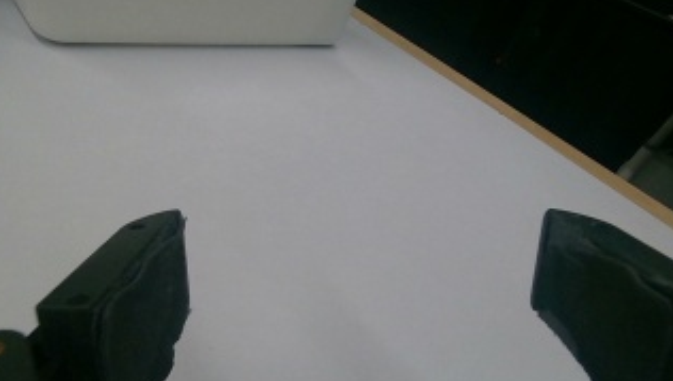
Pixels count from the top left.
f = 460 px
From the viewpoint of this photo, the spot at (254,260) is 20.8 cm away.
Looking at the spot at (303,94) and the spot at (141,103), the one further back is the spot at (303,94).
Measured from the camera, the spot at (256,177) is 25.6 cm away.
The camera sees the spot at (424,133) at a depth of 37.1 cm.
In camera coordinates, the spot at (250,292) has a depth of 19.3 cm.
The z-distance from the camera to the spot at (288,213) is 24.1 cm.
